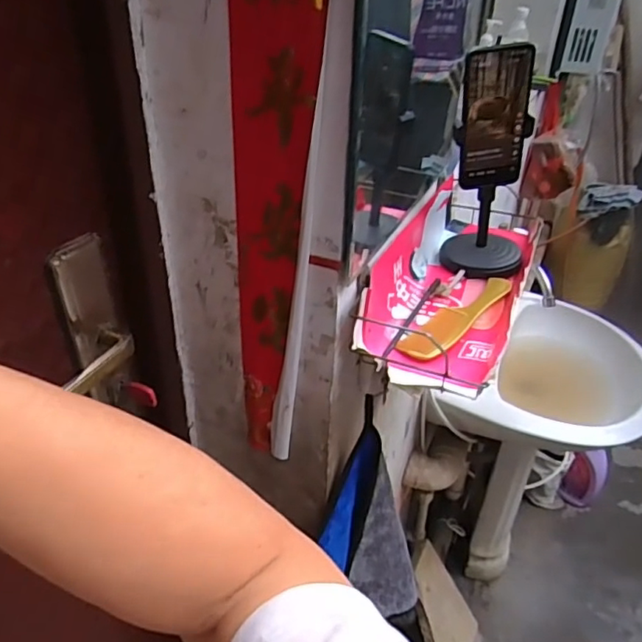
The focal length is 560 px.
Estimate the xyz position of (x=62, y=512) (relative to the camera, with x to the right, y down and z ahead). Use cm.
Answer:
(-10.1, 7.5, 22.0)

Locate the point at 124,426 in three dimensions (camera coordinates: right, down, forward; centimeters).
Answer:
(-8.5, 4.6, 24.3)

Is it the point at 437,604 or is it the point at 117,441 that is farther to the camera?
the point at 437,604

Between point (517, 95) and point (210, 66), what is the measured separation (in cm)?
36.6

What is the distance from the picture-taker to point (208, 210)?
1.825ft

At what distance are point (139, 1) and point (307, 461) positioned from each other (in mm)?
501

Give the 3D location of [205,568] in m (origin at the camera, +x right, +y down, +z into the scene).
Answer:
(-0.050, 0.108, 0.245)

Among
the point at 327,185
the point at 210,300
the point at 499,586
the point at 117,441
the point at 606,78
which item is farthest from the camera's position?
the point at 606,78

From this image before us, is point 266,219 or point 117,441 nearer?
point 117,441

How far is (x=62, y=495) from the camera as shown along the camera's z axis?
21.8 centimetres

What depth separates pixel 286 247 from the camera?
21.06 inches

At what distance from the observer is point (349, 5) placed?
417 millimetres

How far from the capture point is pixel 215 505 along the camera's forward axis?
0.25 meters

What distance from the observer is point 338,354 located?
1.928 ft

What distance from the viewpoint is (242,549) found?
25.0cm

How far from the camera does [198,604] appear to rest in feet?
0.81

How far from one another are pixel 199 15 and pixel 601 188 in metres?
2.47

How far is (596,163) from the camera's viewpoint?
2.45m

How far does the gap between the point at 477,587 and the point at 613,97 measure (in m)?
2.06

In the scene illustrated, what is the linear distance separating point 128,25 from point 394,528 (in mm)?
680

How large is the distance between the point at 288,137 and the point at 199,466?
0.32 m

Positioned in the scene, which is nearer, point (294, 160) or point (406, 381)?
point (294, 160)

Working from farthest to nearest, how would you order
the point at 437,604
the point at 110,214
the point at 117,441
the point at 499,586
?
1. the point at 499,586
2. the point at 437,604
3. the point at 110,214
4. the point at 117,441
